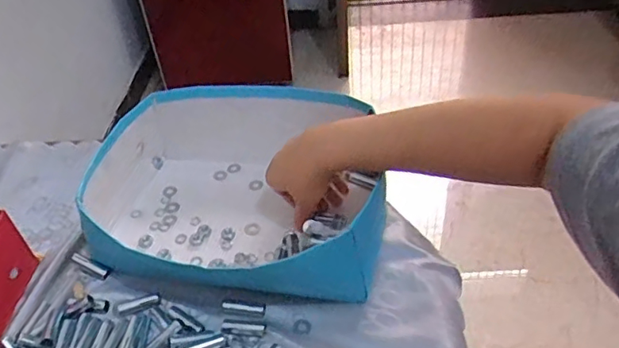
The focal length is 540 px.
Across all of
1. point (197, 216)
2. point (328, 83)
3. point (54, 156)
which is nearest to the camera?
point (197, 216)

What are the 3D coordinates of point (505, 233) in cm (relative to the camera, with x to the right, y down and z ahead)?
(57.2, 17.4, 156.1)

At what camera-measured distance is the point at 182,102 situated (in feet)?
2.088

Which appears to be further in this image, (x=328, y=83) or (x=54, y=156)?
(x=328, y=83)

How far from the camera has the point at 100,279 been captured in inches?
21.14

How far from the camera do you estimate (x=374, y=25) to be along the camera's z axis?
8.779 feet

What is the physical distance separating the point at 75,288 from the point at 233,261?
0.509 feet

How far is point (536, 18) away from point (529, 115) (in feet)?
7.757

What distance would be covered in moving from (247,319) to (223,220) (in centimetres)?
13.6

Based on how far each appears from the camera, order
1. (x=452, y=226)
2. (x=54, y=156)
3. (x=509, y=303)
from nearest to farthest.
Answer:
(x=54, y=156)
(x=509, y=303)
(x=452, y=226)

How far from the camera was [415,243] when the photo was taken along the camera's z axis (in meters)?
0.550

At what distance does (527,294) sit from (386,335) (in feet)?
3.132

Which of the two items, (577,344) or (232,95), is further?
(577,344)

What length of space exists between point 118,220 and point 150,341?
0.166 metres

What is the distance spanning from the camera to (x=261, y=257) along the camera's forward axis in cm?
54.7

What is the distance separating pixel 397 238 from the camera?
554mm

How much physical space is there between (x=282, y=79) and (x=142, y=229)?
180.0 centimetres

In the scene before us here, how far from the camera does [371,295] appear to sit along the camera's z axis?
50.9 cm

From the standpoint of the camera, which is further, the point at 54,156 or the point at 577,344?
the point at 577,344

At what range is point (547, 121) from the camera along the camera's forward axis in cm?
40.5

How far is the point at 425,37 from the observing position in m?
2.844

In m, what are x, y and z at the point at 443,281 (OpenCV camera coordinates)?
(0.128, 0.103, 0.515)

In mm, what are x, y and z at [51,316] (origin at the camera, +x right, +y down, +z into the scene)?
(-231, 128, 480)
